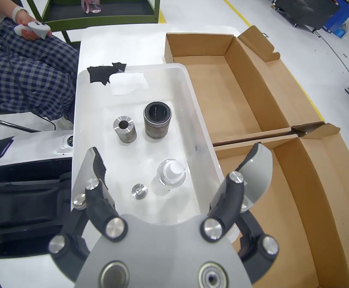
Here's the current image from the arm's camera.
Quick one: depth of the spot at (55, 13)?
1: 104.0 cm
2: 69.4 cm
2
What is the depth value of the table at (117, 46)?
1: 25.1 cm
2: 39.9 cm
2
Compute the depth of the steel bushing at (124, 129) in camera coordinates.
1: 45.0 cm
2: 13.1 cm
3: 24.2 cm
3
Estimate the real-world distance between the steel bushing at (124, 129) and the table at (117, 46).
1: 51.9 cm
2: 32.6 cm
2
